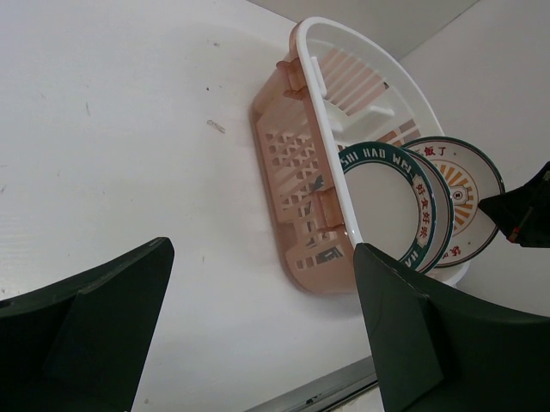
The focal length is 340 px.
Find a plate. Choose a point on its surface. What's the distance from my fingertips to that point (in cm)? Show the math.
Where the fingertips would meet: pixel (261, 246), depth: about 14.9 cm
Plate: pixel (473, 176), depth: about 46.8 cm
Forward = object depth - fingertip depth = 46.8 - 14.9 = 31.9 cm
Right of the fingertips: about 28.3 cm
Down from the fingertips: about -6.2 cm
Distance = sqrt(forward^2 + right^2 + down^2) = sqrt(31.9^2 + 28.3^2 + (-6.2)^2) = 43.1 cm
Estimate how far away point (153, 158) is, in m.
0.428
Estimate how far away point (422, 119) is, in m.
0.608
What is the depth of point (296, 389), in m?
0.439
